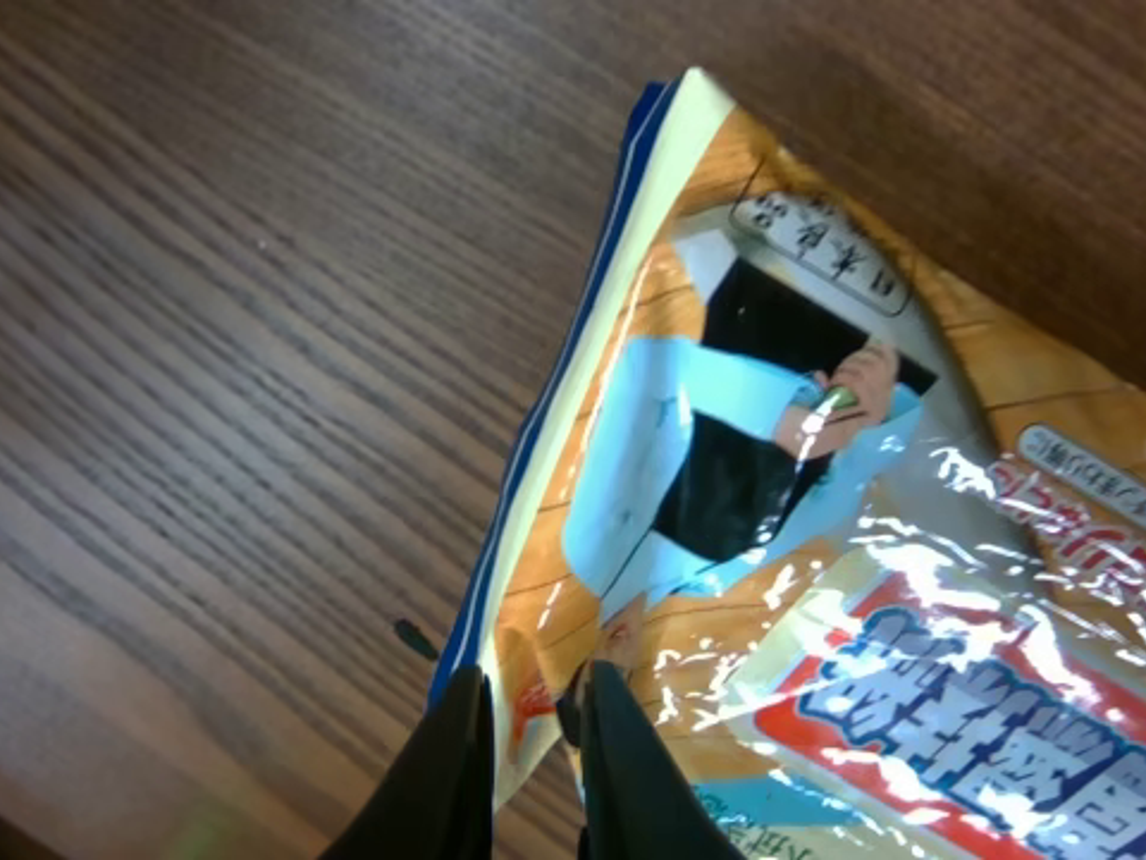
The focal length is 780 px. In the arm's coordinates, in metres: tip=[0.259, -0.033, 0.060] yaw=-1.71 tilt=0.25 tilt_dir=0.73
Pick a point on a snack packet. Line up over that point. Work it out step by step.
Snack packet: at (932, 562)
Where the gripper would land: (563, 605)
Error right in the picture ≈ 0.055 m
Error up in the picture ≈ 0.008 m
Picture right, in the arm's axes = (cos(yaw), sin(yaw)) = (cos(-1.71), sin(-1.71)) = (-0.139, -0.990)
Picture up, in the arm's axes = (-sin(yaw), cos(yaw)) = (0.990, -0.139)
Move = error right × picture right + error up × picture up = 0.055 × (-0.139, -0.990) + 0.008 × (0.990, -0.139) = (0.000, -0.056) m
Goal = tip + move = (0.259, -0.033) + (0.000, -0.056) = (0.259, -0.089) m
Distance to move = √(0.000² + (-0.056)²) = 0.056 m
Lined up already (within 0.02 m)? 0.056 ≥ 0.02, so no
